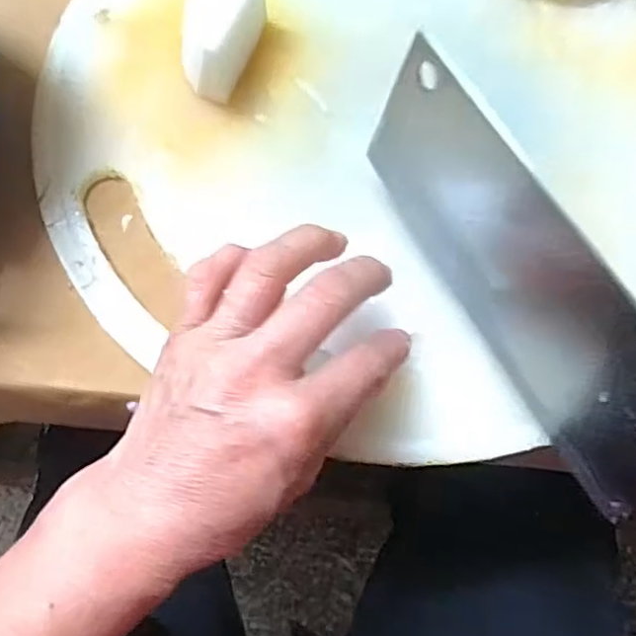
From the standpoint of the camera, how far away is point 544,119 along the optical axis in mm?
340

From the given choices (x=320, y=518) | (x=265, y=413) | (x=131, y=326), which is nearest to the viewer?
(x=265, y=413)

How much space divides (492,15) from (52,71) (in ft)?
0.745

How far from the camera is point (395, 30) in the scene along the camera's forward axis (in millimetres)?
352

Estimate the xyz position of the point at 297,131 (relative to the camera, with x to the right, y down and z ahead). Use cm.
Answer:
(-1.3, -9.1, 33.1)

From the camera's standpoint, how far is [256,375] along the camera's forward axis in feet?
0.693

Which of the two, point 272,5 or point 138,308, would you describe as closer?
point 138,308

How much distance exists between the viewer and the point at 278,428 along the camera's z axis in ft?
0.678

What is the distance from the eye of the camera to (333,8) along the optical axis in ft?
1.173

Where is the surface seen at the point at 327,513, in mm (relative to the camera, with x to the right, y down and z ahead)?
(7, 288, 948)

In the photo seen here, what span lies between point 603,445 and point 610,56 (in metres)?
0.209

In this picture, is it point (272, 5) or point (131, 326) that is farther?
point (272, 5)

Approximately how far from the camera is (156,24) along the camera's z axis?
0.347 metres

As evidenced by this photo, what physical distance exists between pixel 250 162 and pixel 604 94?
6.93 inches

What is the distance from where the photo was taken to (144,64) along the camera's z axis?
337 millimetres

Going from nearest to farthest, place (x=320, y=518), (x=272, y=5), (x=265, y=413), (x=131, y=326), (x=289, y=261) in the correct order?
(x=265, y=413), (x=289, y=261), (x=131, y=326), (x=272, y=5), (x=320, y=518)

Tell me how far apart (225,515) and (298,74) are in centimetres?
23.0

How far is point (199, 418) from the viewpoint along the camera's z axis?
0.697 ft

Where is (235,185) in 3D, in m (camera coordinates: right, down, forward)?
(-0.043, -0.064, 0.318)

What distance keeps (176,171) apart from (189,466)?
16.3 cm

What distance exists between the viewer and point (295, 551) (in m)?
0.934

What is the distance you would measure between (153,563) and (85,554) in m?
0.024

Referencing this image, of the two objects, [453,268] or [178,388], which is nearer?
[178,388]
